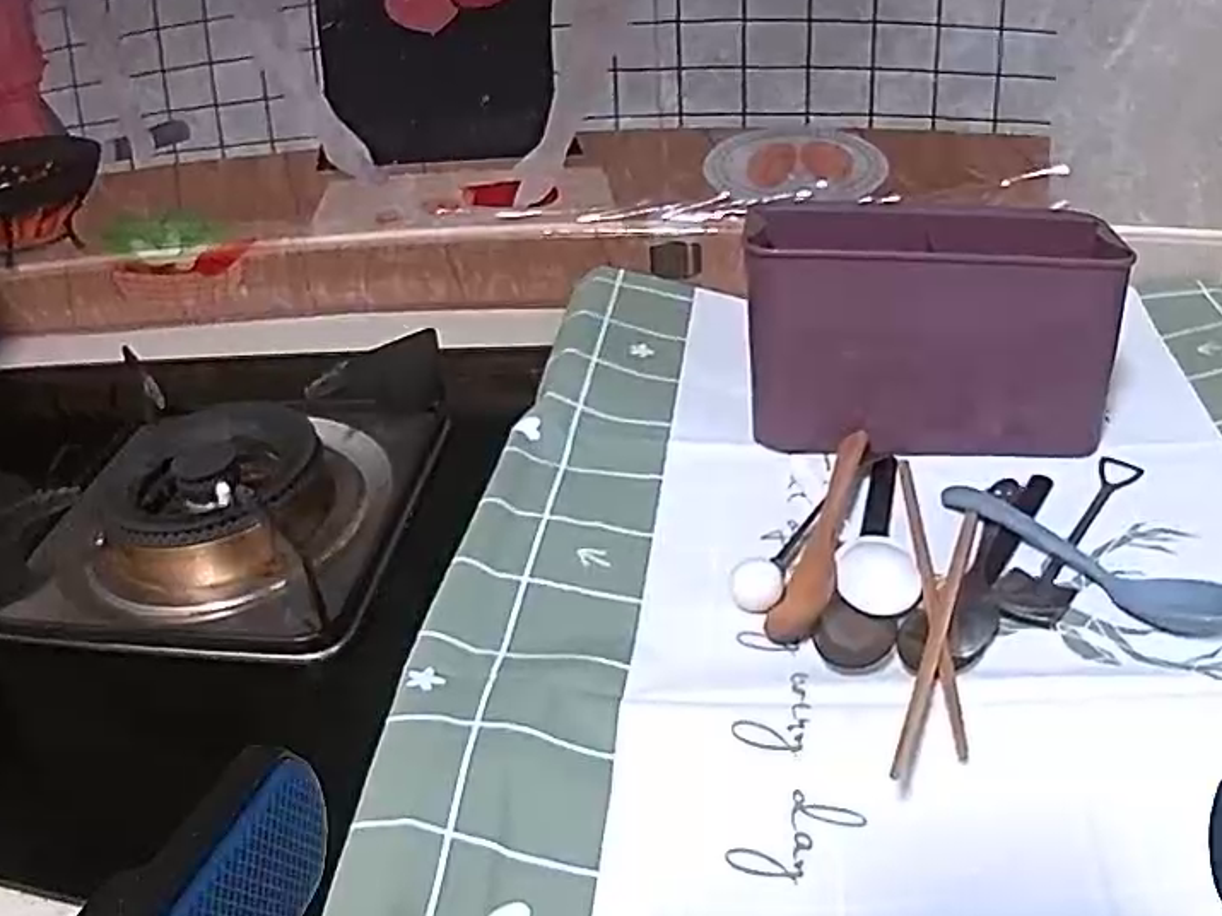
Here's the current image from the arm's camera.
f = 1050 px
- Would sliding the grey-blue spoon at pixel (1171, 604) leftward in the image start closing the horizontal gap to the wooden spoon at pixel (810, 588)?
= yes
- If you tore the picture into two strips with a vertical tear separating the wooden spoon at pixel (810, 588) from the grey-blue spoon at pixel (1171, 604), which strip would the grey-blue spoon at pixel (1171, 604) be on, the left or right strip?
= right
- Which half of the photo, right or left, would you crop off to keep the purple utensil holder at pixel (906, 327)?
= left
